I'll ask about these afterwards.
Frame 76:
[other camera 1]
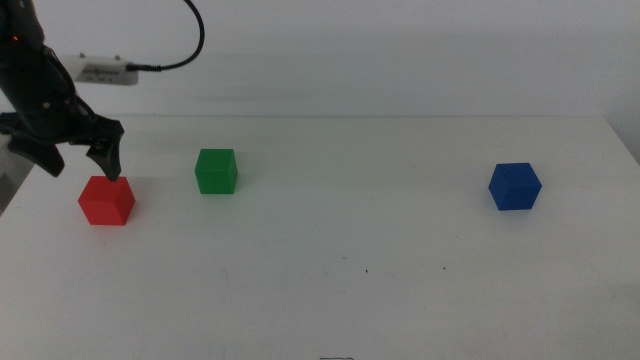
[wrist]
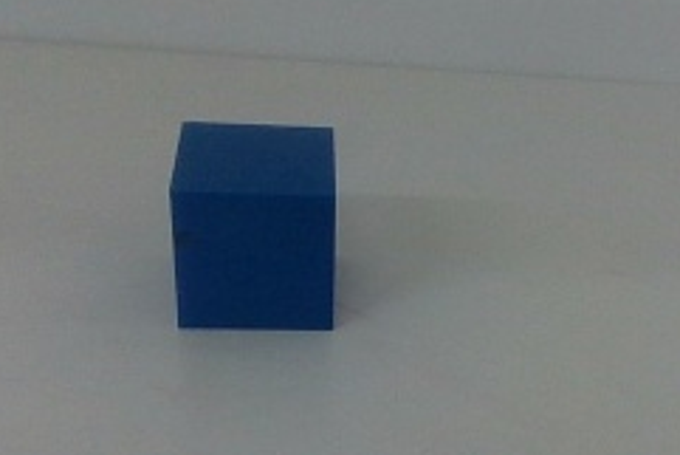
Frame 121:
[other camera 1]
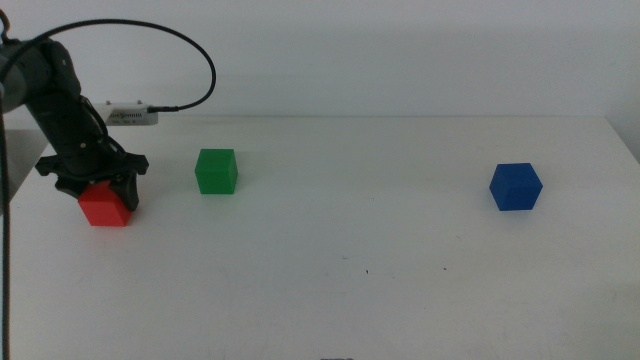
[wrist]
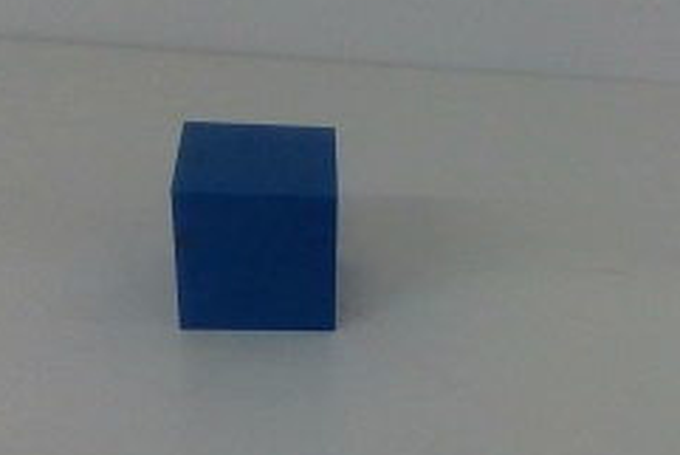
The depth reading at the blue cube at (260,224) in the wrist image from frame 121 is forty-one centimetres.
